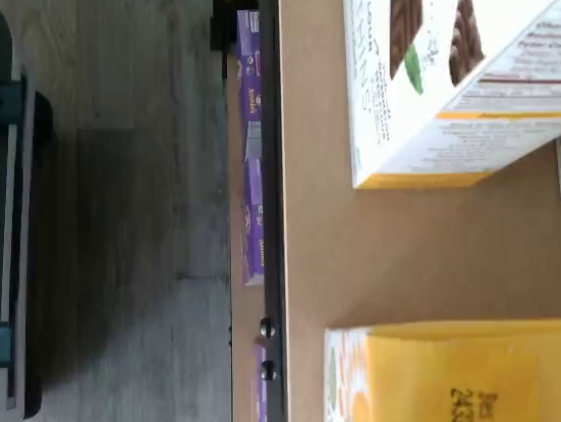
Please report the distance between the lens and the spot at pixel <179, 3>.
about 106.7 cm
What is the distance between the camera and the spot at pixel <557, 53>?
about 13.1 cm
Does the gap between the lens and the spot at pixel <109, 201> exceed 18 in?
yes
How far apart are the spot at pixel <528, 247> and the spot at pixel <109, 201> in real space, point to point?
about 81.8 cm
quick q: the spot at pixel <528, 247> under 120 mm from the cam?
no
